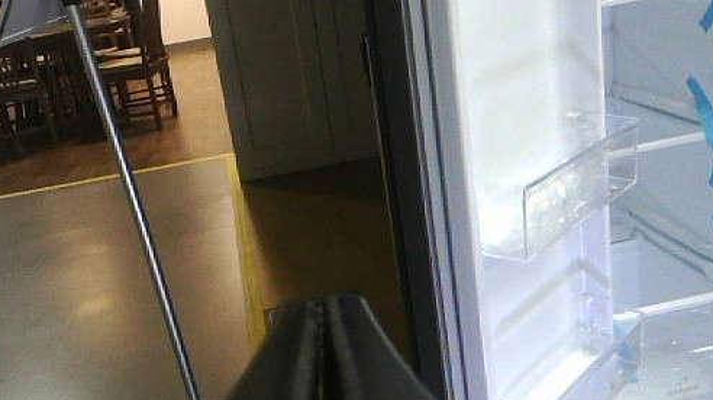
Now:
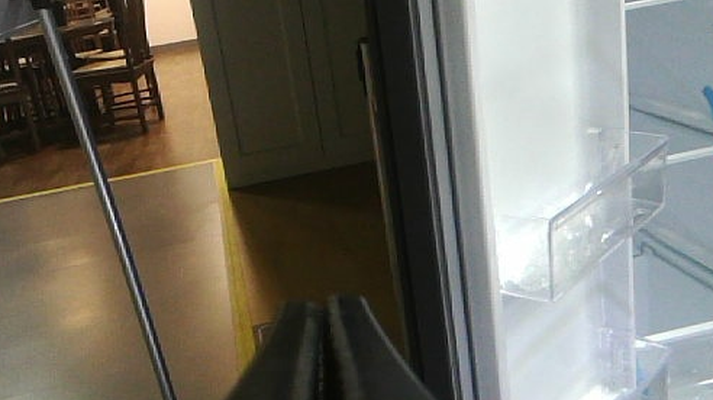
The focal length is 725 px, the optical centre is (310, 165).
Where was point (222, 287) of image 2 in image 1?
[234, 274]
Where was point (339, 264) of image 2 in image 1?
[347, 253]
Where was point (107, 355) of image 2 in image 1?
[125, 337]
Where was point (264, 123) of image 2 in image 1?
[275, 118]
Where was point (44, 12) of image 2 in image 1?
[73, 8]
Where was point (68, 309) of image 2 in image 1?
[87, 294]
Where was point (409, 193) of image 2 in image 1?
[401, 166]
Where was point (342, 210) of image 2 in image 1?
[351, 202]
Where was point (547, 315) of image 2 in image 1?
[528, 280]
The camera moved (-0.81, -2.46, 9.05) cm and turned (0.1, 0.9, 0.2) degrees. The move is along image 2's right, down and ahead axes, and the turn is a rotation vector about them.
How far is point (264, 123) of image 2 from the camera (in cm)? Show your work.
In image 1: (275, 118)
Lens distortion: small
Corrected for the turn = (275, 118) rotated by (-0.1, -0.9, -0.2) degrees = (263, 119)
Shift in y = 119 - 123 = -4 px, too small to triangulate
Estimated depth: about 338.6 cm
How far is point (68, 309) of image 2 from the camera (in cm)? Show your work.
In image 1: (87, 294)
Lens distortion: small
Corrected for the turn = (87, 294) rotated by (-0.1, -0.9, -0.2) degrees = (75, 297)
Shift in y = 297 - 309 = -12 px
Pixels from centre = 297 - 165 = 132 px
Depth = (focal length * move down - pixels from centre * move ahead) / shift = (725 * (-2.46) - 132 * 9.05) / (-12) = (-1783.5 - 1194.6) / (-12) = -2978.1 / (-12) = 248.2 cm
